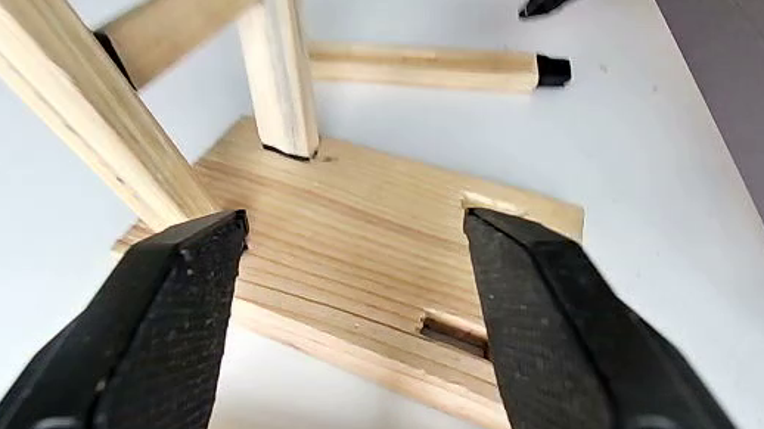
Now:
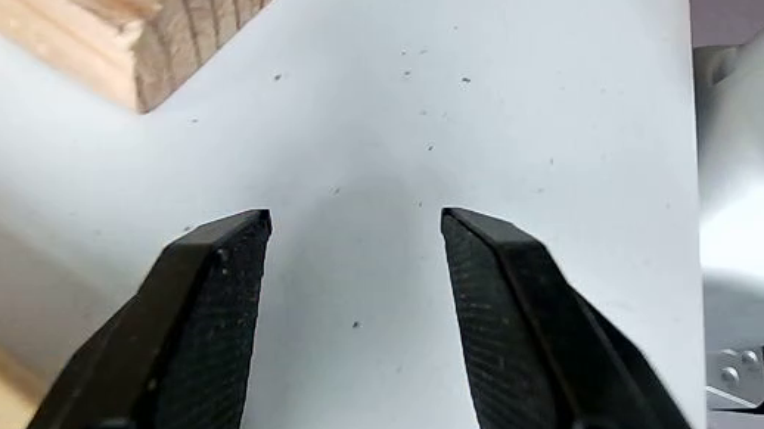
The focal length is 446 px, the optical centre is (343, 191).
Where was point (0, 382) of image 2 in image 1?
out of view
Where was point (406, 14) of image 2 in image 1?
hidden
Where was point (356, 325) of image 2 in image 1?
out of view
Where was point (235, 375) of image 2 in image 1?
on the gripper
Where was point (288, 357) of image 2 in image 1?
out of view
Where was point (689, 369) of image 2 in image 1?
out of view
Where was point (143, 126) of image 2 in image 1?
out of view
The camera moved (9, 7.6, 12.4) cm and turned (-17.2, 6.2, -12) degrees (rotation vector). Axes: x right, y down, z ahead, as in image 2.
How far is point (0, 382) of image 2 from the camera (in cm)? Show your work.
In image 1: out of view, so can't triangulate
Depth by eye: about 7.2 cm
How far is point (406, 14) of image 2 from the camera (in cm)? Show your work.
In image 1: hidden, so can't triangulate
Depth by eye: about 14.1 cm
